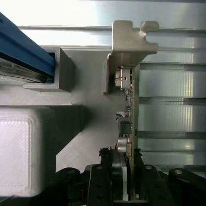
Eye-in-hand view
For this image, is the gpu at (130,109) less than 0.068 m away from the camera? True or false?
False

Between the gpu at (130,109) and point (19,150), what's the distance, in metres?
The gpu at (130,109) and point (19,150) sit about 0.083 m from each other.

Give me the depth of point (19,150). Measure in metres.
In camera coordinates, point (19,150) has a depth of 0.051 m.

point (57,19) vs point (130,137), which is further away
Comparing how far point (57,19) and point (130,137) are from the camera, the farther is point (57,19).

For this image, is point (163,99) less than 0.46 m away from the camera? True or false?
True

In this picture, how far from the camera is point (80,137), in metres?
Looking through the camera, point (80,137) is about 0.192 m away.

